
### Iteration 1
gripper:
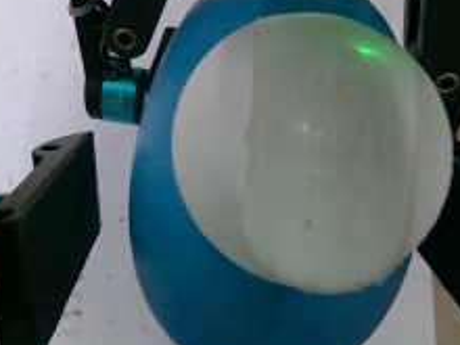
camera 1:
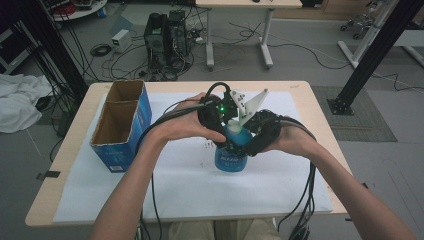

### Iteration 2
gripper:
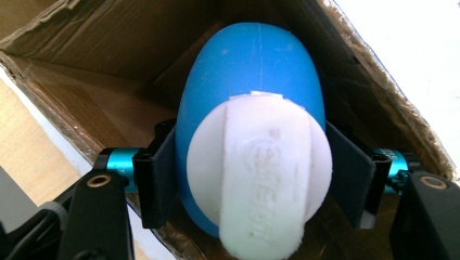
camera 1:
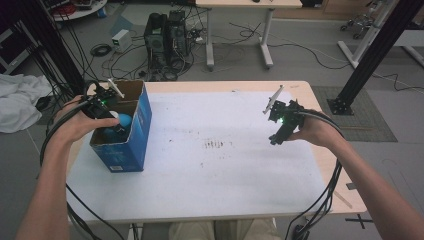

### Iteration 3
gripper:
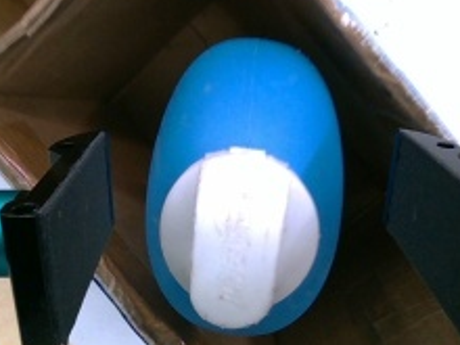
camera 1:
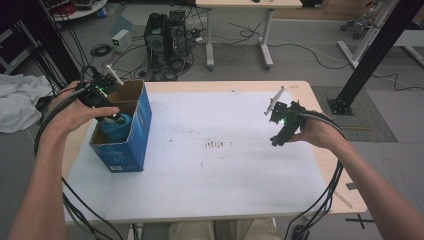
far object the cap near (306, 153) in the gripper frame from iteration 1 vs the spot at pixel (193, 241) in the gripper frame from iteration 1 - the spot at pixel (193, 241) in the gripper frame from iteration 1
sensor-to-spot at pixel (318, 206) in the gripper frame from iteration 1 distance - 7.2 cm
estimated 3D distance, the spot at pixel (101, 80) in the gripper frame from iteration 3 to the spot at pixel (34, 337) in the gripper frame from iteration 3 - 17.7 cm
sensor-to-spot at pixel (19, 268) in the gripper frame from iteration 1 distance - 7.5 cm
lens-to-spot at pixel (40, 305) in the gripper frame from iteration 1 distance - 8.1 cm
